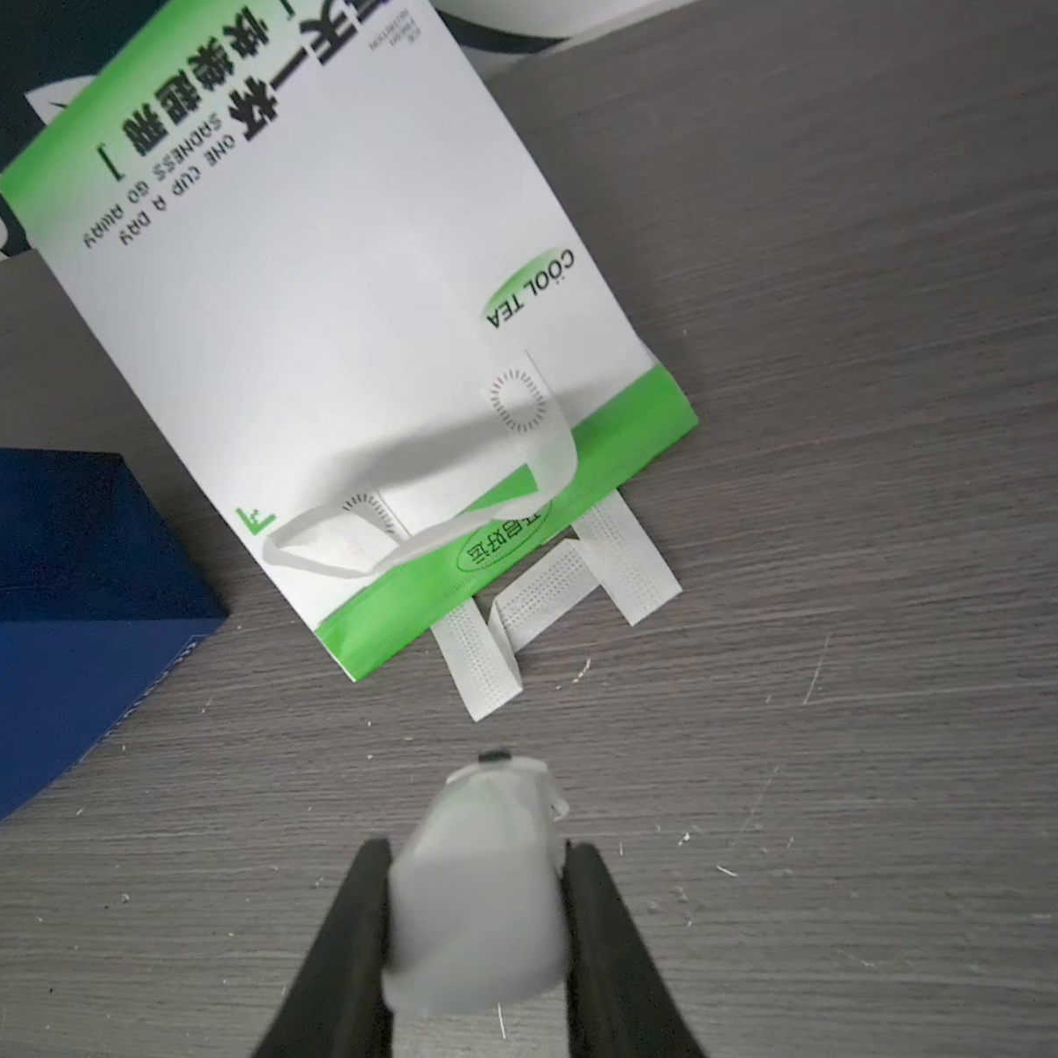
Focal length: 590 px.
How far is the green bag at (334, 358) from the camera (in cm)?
25.0
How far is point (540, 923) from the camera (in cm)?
7.5
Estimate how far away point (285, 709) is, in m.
0.30
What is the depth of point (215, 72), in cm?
25.0
